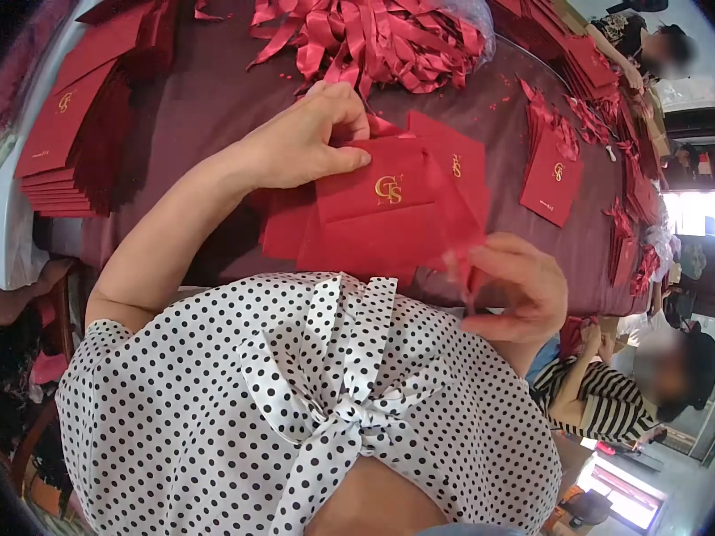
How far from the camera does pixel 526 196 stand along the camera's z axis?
0.359 m

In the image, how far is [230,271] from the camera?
10.23 inches

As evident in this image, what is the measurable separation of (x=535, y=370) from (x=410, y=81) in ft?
3.001

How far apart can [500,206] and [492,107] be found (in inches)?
6.66

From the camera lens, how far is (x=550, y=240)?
401mm

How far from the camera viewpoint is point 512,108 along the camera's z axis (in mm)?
356

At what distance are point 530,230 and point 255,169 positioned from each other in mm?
413

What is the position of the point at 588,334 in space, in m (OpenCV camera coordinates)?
(0.704, 0.206, 0.597)

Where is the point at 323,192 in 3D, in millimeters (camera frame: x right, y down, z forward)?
(-30, -66, 232)

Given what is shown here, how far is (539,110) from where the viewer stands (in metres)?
0.337

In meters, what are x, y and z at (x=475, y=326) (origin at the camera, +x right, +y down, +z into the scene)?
(0.080, 0.040, 0.171)

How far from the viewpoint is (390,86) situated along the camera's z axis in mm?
298

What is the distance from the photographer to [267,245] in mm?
253

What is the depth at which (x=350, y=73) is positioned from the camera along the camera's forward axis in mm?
254

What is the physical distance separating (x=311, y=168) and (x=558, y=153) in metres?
0.413

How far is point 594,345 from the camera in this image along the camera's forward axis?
22.66 inches
